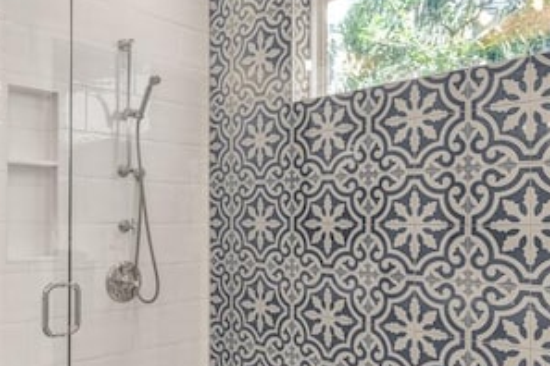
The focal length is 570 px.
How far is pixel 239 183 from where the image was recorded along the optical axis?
2330 millimetres

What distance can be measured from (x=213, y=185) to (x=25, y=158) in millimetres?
746

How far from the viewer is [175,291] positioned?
229 centimetres

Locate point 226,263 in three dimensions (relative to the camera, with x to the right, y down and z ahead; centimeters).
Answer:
(-21, 35, 238)

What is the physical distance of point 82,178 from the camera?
198cm

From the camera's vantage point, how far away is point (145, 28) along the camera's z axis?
2.21 meters

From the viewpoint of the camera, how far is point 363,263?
6.86 feet

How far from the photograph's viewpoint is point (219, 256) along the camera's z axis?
238 centimetres

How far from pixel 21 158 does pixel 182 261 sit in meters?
0.74

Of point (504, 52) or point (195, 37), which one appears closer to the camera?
point (504, 52)

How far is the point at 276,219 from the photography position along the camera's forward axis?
228cm

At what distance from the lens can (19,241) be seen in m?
2.05

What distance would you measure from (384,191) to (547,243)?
1.78 ft

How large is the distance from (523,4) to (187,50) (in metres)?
1.19

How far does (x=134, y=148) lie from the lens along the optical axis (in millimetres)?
2117

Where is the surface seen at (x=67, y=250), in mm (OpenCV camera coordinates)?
(-743, 242, 1954)

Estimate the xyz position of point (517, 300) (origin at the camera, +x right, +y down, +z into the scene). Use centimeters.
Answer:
(73, 36, 177)

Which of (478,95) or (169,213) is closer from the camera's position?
(478,95)

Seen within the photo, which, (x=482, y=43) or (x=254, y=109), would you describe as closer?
(x=482, y=43)

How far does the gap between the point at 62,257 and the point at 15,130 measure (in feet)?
1.72

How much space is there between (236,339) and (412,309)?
0.78 meters
